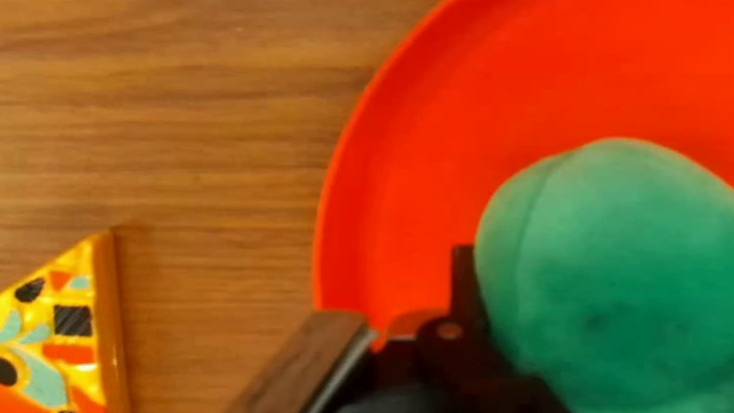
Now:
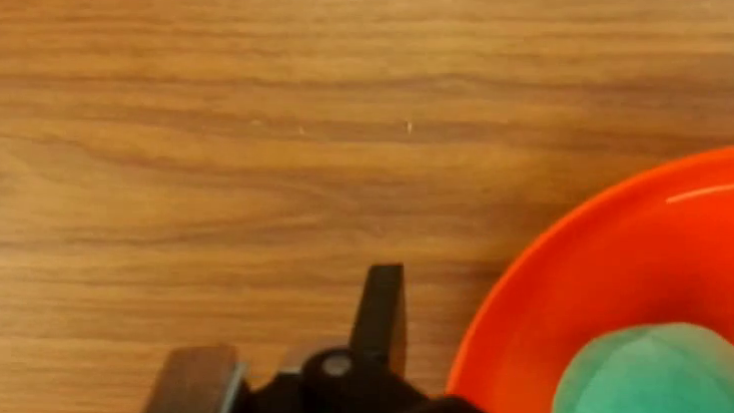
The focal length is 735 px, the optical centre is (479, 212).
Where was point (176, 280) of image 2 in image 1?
[9, 98]
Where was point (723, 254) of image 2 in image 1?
[638, 51]
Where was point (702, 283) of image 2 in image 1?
[614, 86]
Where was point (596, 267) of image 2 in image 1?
[493, 67]
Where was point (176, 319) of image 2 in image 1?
[13, 145]
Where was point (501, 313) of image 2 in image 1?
[380, 115]
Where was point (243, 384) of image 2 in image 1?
on the gripper
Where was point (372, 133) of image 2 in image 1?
out of view
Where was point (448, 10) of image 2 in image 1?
out of view
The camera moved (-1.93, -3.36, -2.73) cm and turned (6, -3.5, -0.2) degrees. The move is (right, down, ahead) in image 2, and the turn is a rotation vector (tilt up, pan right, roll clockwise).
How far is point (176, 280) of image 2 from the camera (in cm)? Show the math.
In image 1: (9, 98)
Lens distortion: small
Corrected for the turn = (9, 98) rotated by (-6, 3.5, 0.2) degrees = (75, 177)
Disparity in y = 177 - 280 = -103 px
Pixels from centre = 177 - 212 = -35 px
Depth = (focal length * move down - pixels from centre * move ahead) / disparity = (735 * (-3.36) - (-35) * (-2.73)) / (-103) = (-2469.6 - 95.55) / (-103) = -2565.15 / (-103) = 24.9 cm
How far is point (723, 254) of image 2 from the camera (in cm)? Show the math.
In image 1: (638, 51)
Lens distortion: small
Corrected for the turn = (638, 51) rotated by (-6, 3.5, 0.2) degrees = (683, 129)
Disparity in y = 129 - 254 = -125 px
Pixels from centre = 129 - 212 = -83 px
Depth = (focal length * move down - pixels from centre * move ahead) / disparity = (735 * (-3.36) - (-83) * (-2.73)) / (-125) = (-2469.6 - 226.59) / (-125) = -2696.19 / (-125) = 21.6 cm
